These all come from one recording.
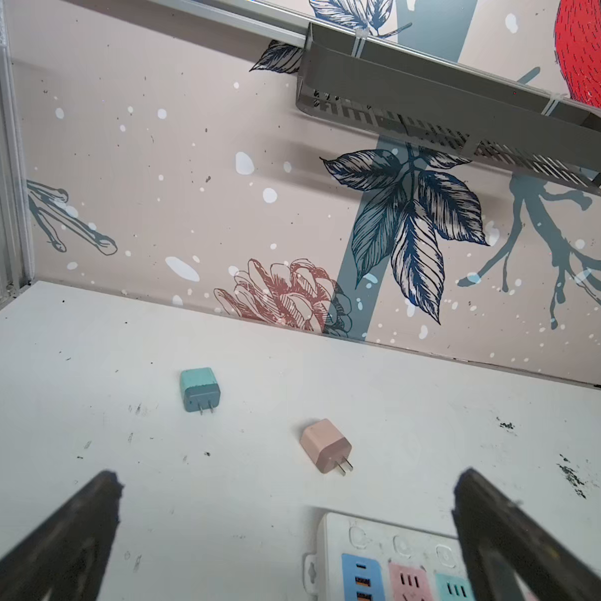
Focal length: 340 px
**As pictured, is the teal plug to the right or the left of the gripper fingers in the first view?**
left

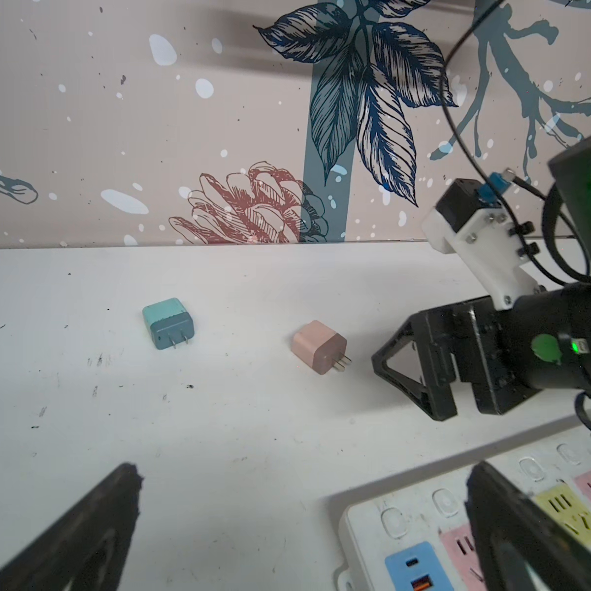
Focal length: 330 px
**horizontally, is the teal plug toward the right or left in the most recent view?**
left

